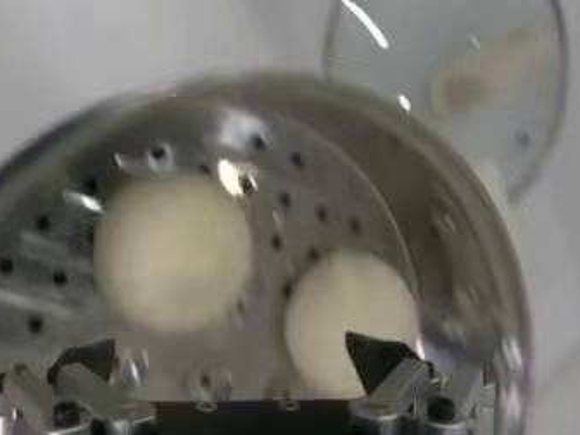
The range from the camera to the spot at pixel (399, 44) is 0.520 m.
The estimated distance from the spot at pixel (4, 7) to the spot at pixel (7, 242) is 0.204 m.
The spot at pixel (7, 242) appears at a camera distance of 0.230 m.
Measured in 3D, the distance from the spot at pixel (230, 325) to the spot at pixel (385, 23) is 0.331 m.
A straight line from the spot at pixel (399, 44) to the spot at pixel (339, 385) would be 0.329 m long.
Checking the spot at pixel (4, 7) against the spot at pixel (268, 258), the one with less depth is the spot at pixel (268, 258).
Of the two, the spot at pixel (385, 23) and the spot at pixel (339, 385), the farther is the spot at pixel (385, 23).
